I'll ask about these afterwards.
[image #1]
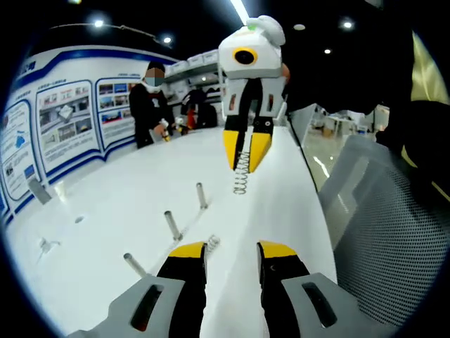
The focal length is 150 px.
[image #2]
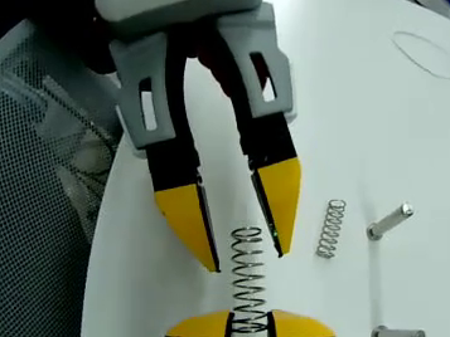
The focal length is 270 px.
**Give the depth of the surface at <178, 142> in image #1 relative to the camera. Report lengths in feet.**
3.5 ft

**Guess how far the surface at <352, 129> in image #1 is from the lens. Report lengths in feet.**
11.4 ft

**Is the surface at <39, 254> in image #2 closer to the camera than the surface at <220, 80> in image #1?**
yes

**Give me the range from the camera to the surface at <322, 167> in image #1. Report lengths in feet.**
6.9 ft

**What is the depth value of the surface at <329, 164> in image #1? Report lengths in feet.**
7.1 ft

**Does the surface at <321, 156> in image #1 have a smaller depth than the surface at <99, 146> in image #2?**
no

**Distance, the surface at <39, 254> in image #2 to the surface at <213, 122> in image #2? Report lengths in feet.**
0.7 ft

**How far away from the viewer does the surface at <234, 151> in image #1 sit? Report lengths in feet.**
0.6 ft

